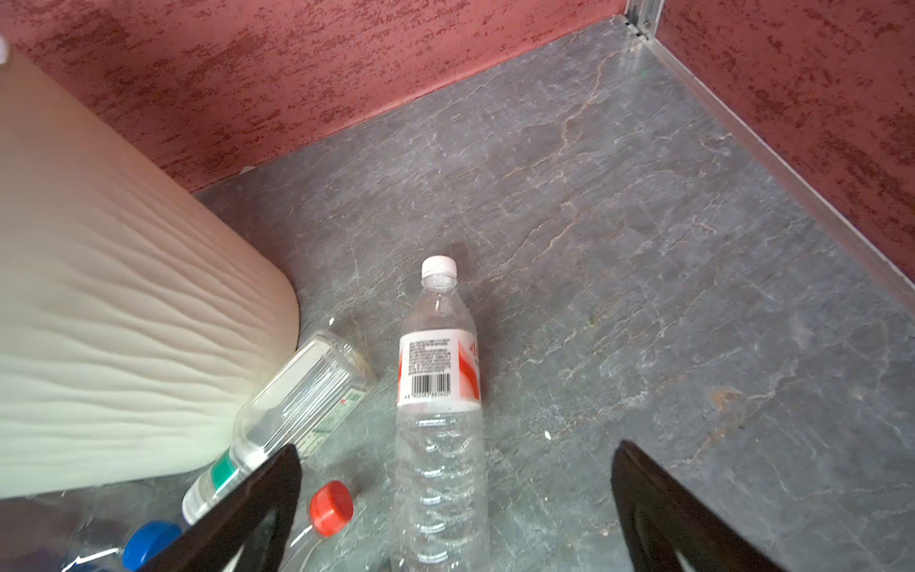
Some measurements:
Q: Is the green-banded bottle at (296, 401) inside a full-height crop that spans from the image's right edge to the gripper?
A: no
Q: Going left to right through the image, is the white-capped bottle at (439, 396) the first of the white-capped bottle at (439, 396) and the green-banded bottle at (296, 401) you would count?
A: no
